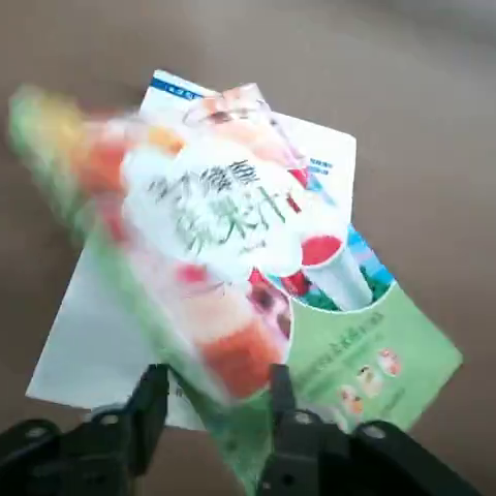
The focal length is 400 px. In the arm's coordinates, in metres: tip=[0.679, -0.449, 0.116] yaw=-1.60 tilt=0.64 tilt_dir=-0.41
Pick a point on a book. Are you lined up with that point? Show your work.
Book: pixel (240, 363)
Spot straight below the gripper: (201, 397)
Error right in the image ~ 0.020 m
Error up in the image ~ 0.019 m
Image right, in the arm's axes = (cos(yaw), sin(yaw)) = (cos(-1.60), sin(-1.60)) = (-0.029, -1.000)
Image up, in the arm's axes = (-sin(yaw), cos(yaw)) = (1.000, -0.029)
Move = error right * image right + error up * image up = 0.020 * (-0.029, -1.000) + 0.019 * (1.000, -0.029) = (0.018, -0.021) m
New position = tip + move = (0.679, -0.449) + (0.018, -0.021) = (0.697, -0.470) m
Distance to move = sqrt(0.018**2 + (-0.021)**2) = 0.028 m
Lined up (within 0.02 m)? 0.028 >= 0.02, so no
